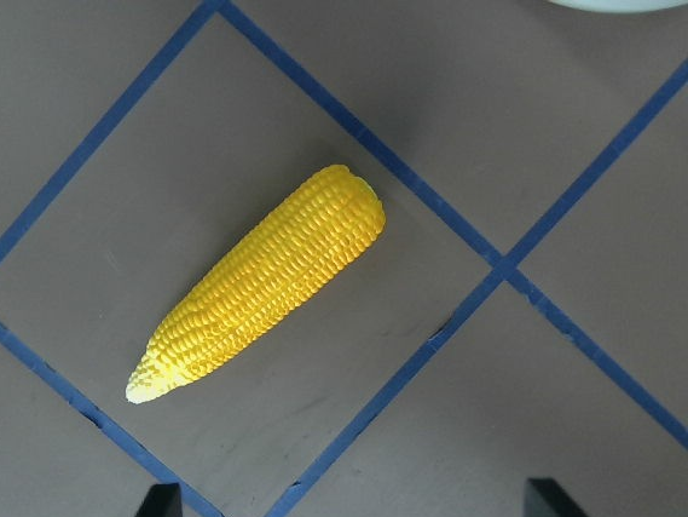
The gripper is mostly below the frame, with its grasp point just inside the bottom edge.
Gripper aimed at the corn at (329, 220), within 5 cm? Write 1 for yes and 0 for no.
0
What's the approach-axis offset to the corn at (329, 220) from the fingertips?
About 14.7 cm, forward only.
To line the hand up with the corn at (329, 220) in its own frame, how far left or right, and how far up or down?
It's 0.1 cm to the right and 8.1 cm up in the gripper's frame.
